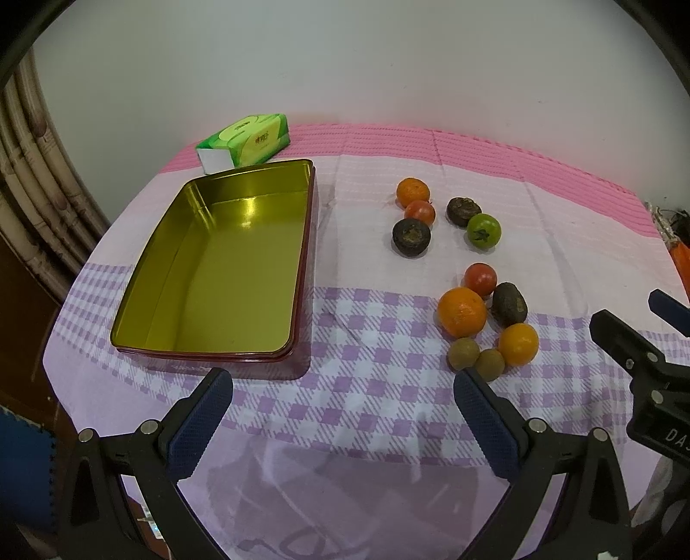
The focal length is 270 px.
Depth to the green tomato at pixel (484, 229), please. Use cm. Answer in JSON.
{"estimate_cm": 23.3}

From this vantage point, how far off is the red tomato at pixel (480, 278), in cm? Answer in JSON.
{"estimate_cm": 20.4}

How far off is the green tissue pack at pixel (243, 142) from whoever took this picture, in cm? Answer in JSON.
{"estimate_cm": 32.6}

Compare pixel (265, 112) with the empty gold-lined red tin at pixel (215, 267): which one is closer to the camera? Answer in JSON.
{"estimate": "empty gold-lined red tin at pixel (215, 267)"}

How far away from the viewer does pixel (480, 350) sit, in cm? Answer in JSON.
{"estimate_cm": 19.3}

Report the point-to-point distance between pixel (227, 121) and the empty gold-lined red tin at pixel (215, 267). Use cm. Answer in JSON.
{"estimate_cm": 43.3}

